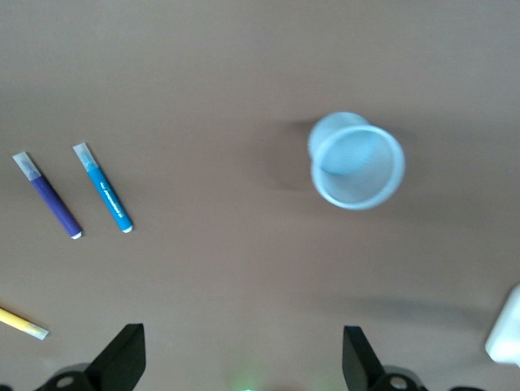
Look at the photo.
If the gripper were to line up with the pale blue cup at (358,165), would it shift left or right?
In the photo, the pale blue cup at (358,165) is found to the right of the gripper.
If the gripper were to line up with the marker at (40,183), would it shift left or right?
In the photo, the marker at (40,183) is found to the left of the gripper.
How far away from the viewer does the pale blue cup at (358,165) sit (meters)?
In camera coordinates, the pale blue cup at (358,165) has a depth of 0.439 meters.
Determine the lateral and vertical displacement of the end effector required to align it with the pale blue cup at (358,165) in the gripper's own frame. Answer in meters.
In the end effector's frame, pointing the fingers straight at the pale blue cup at (358,165) calls for a shift of 0.128 meters to the right and 0.086 meters up.
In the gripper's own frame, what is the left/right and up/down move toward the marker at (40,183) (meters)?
In the tool frame, pointing the fingers straight at the marker at (40,183) calls for a shift of 0.293 meters to the left and 0.063 meters up.
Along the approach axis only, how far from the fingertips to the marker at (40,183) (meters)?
Along the tool axis, the marker at (40,183) sits beyond the tool tip by 0.293 meters.
